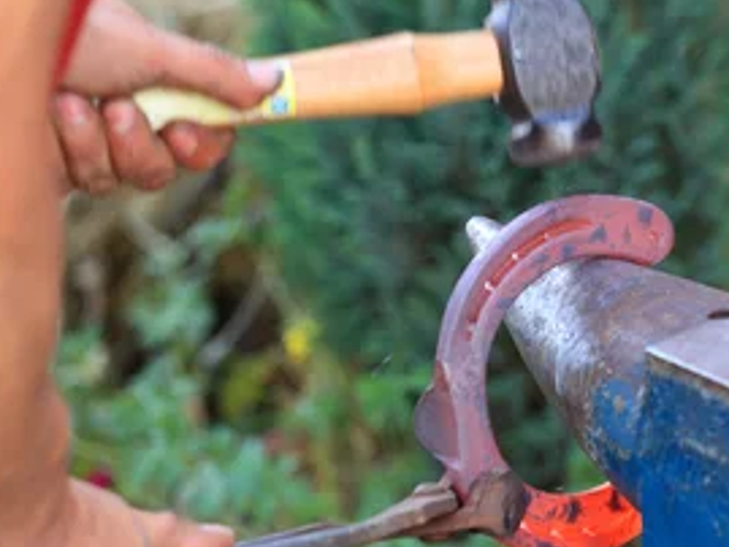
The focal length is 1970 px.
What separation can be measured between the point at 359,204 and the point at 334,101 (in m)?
0.84

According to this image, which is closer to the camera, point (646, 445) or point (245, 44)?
point (646, 445)

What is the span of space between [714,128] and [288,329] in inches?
28.9

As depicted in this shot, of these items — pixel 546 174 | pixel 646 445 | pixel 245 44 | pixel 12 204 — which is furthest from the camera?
pixel 245 44

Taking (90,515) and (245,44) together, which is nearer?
(90,515)

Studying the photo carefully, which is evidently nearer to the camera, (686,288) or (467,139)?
(686,288)

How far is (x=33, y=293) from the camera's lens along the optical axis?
3.90 feet

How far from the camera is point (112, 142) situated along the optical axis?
160 centimetres

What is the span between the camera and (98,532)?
145 cm

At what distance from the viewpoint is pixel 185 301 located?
8.88 ft

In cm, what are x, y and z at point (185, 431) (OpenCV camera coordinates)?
(-23, 21, 260)

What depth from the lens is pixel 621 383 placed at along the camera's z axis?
4.69ft

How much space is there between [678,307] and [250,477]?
3.42 feet

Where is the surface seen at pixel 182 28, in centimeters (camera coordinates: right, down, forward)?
(-31, -42, 341)

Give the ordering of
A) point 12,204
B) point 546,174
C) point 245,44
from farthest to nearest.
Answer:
point 245,44 → point 546,174 → point 12,204

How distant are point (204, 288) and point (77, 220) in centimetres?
24

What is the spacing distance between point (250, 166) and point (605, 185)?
549 millimetres

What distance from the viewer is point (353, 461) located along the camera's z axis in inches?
109

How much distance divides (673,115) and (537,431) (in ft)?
1.42

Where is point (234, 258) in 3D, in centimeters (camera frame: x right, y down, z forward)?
(-22, -3, 336)

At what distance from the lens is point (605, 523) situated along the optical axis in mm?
1565

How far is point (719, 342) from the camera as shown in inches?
51.9

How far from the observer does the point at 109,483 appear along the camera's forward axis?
2354 millimetres
